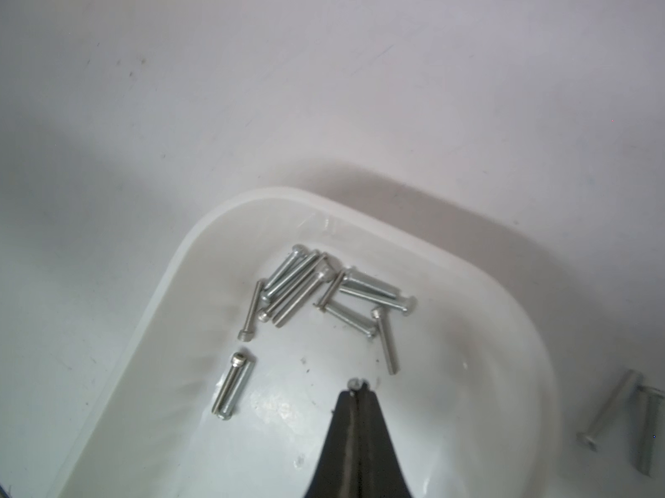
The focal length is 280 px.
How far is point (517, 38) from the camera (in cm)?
19.3
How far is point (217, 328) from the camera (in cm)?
17.1
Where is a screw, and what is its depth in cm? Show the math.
Location: (625, 387)
Edge pixels: (585, 444), (633, 370)
Size in pixels = sqrt((633 - 585)^2 + (444 - 370)^2) = 88 px
Real size: about 4.3 cm
Distance = focal length * real size / size in pixels = 280 * 4.3 / 88 = 13.7 cm
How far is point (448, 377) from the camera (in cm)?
15.4
